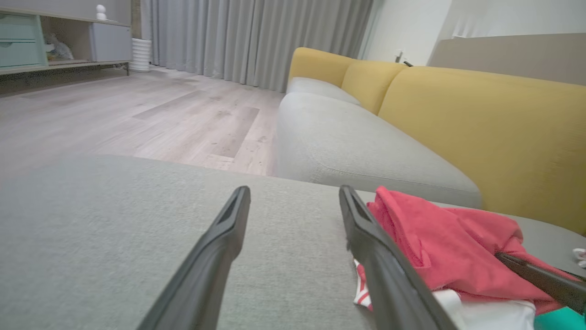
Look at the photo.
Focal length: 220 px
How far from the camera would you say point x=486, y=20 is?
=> about 1.44 meters
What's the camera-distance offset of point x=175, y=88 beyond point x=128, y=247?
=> about 2.07 meters
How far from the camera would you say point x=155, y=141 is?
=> about 1.17 meters
